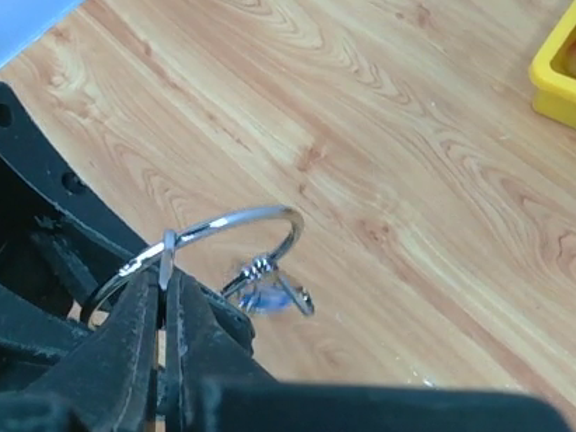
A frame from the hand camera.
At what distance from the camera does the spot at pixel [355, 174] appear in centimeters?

about 54.7 centimeters

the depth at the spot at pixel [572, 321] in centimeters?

about 49.4 centimeters

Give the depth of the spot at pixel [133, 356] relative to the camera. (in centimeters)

about 8.9 centimeters

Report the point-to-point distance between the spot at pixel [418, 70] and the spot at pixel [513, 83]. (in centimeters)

about 7.9 centimeters

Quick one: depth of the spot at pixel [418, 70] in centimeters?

about 58.5 centimeters

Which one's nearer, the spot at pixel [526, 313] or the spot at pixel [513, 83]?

the spot at pixel [526, 313]

